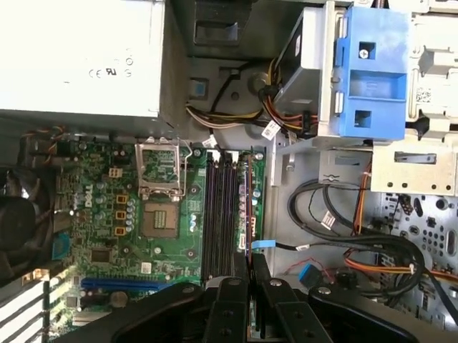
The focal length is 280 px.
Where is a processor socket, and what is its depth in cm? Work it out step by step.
Location: (159, 207)
Opposite edges: (143, 219), (178, 220)
Size in the image = sqrt((178 - 143)^2 + (220 - 219)^2) = 35 px
Actual size: about 4.0 cm
Distance from the camera = focal length * actual size / size in the image = 280 * 4.0 / 35 = 32.0 cm
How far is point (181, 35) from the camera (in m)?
0.251
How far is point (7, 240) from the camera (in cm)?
21.9
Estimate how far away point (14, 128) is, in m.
0.244
